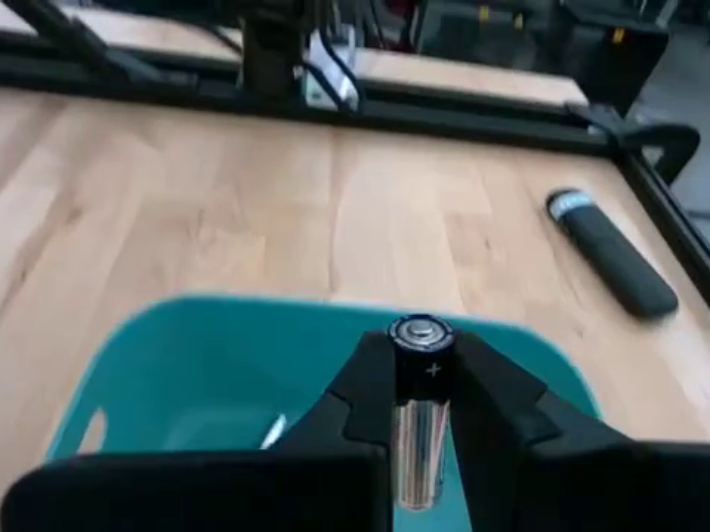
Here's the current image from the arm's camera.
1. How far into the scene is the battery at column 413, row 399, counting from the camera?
9.9cm
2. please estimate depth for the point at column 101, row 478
3.6cm
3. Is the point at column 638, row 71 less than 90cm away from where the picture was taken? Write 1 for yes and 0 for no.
0
